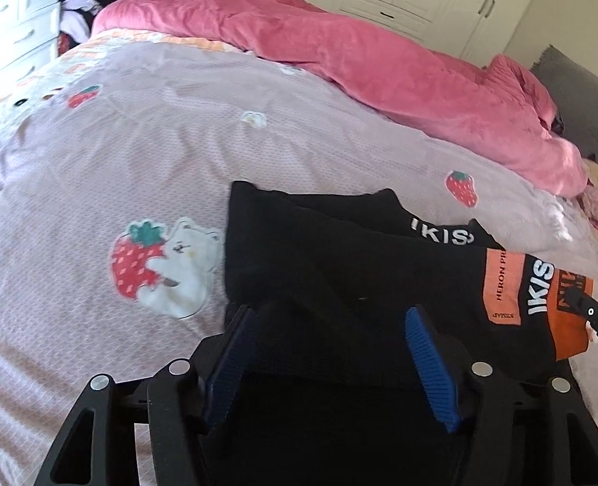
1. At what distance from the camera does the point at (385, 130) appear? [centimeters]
It's 41.8 centimeters away.
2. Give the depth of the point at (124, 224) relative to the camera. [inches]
Estimated at 8.5 inches.
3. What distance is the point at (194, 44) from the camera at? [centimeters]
It's about 49.9 centimeters away.
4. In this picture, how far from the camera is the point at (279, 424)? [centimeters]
14.6 centimeters, roughly.
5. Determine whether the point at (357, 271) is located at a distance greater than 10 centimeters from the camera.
Yes
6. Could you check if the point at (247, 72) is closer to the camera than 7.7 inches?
No
